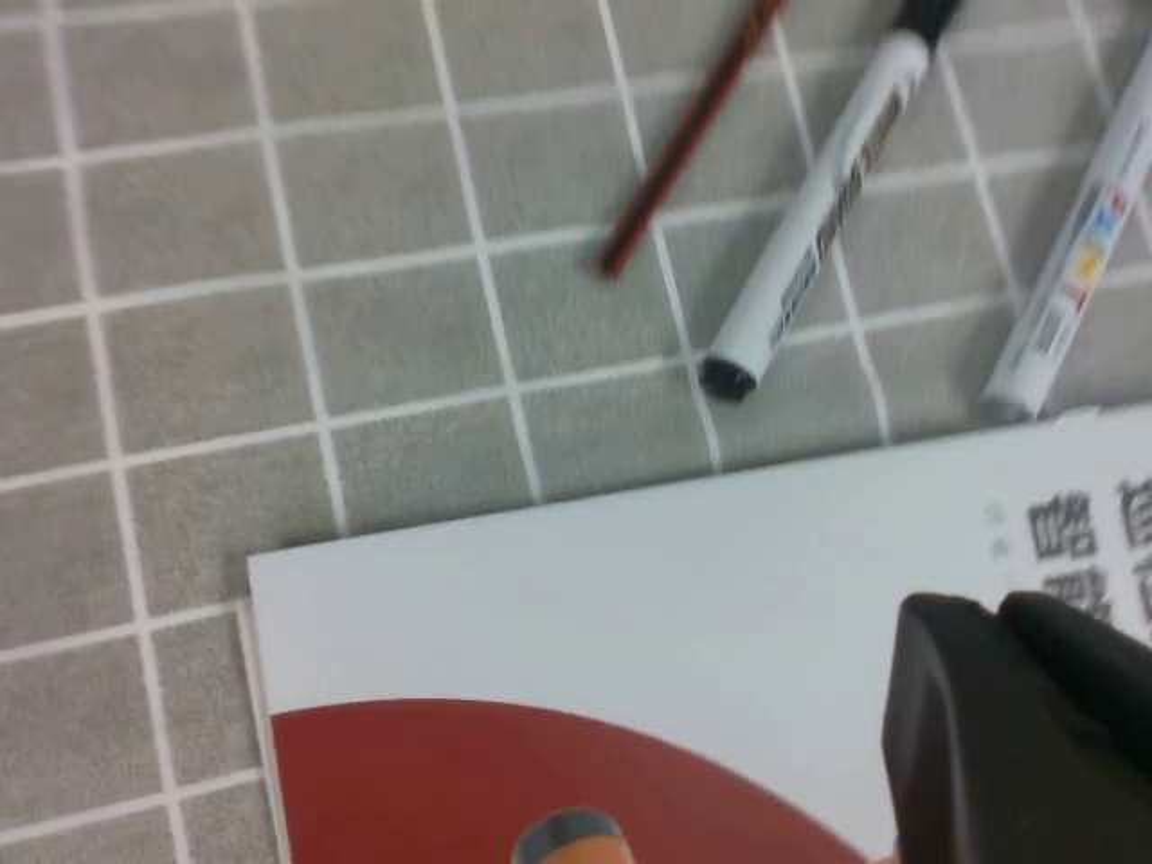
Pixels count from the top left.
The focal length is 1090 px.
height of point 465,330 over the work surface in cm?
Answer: Measured up from the work surface, point 465,330 is at 0.0 cm.
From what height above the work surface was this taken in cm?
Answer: The camera is 27.0 cm above the work surface.
